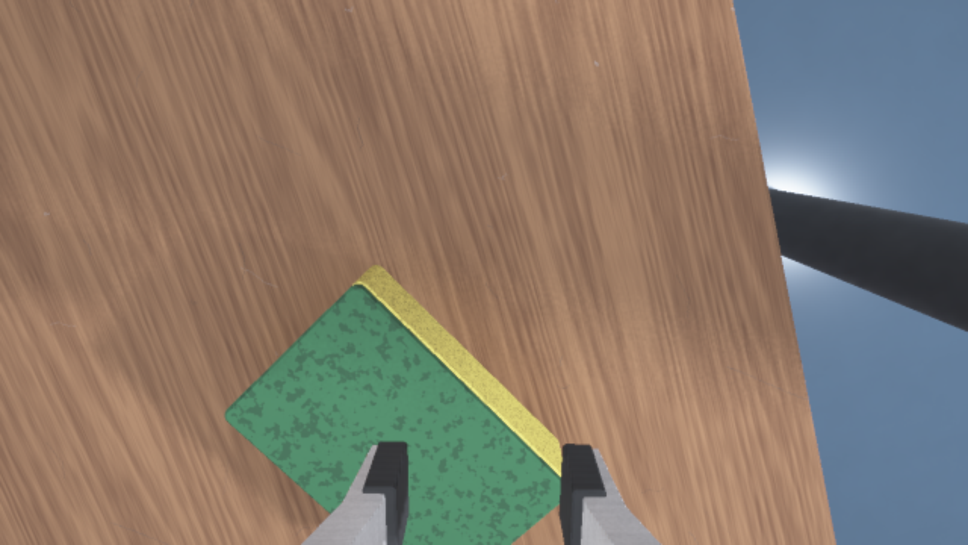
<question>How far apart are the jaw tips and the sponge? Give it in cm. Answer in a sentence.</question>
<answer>From the fingertips, the distance to the sponge comes to 6.0cm.</answer>
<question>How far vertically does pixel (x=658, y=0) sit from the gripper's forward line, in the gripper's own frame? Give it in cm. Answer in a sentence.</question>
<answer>The up/down move of the end effector in its own frame that lines it up with pixel (x=658, y=0) is 13.2cm up.</answer>
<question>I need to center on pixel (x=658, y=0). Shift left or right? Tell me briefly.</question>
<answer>Relative to the gripper, pixel (x=658, y=0) is on the right.</answer>
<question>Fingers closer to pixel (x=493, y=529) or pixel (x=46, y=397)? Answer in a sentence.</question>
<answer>The jaws are nearer to one of pixel (x=46, y=397) and pixel (x=493, y=529), namely pixel (x=493, y=529).</answer>
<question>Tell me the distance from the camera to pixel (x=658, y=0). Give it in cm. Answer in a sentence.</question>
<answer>Seen from the camera, pixel (x=658, y=0) lies at a depth of 22.3cm.</answer>
